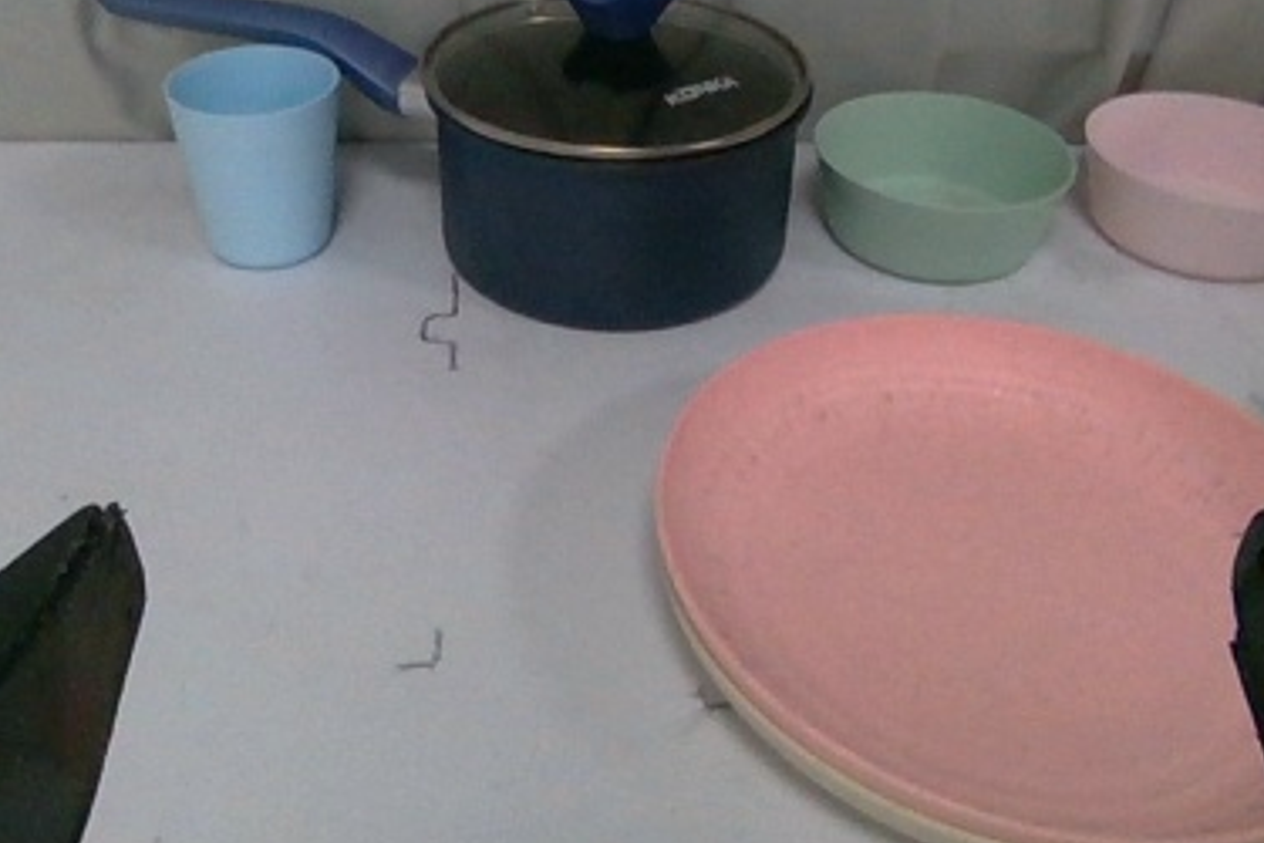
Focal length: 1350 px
(1) Destination is the pink plate seen at [952, 534]. Moving the green bowl seen at [928, 150] there: closer to the camera or farther from the camera?
Solution: closer
(2) Is the green bowl seen at [928, 150] down or up from the pink plate seen at [952, 534] as it appears in the image?
Solution: up
(3) With the gripper camera view in mind, would the green bowl seen at [928, 150] be narrower than 3.2 in? (Y/N)
Solution: N
(4) Which horizontal direction should the pink plate seen at [952, 534] be moved so that it is in the centre of the image, not off to one side?
Solution: left
(5) Would moving the green bowl seen at [928, 150] left or right bring it to the horizontal centre of the image?
Solution: left
